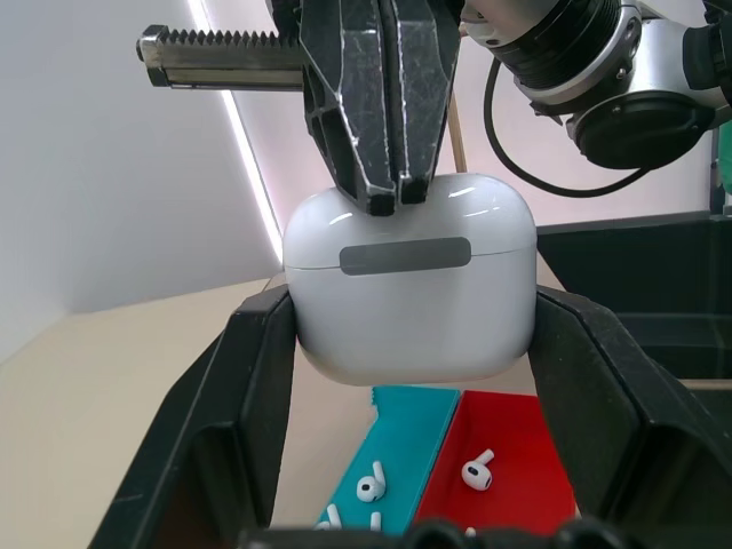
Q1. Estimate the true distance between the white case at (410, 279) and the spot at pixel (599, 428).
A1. 4.0 centimetres

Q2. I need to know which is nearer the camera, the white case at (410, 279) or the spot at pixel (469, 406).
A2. the white case at (410, 279)

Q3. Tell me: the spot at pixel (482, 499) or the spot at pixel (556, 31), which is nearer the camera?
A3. the spot at pixel (556, 31)

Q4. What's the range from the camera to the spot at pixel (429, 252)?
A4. 8.5 centimetres

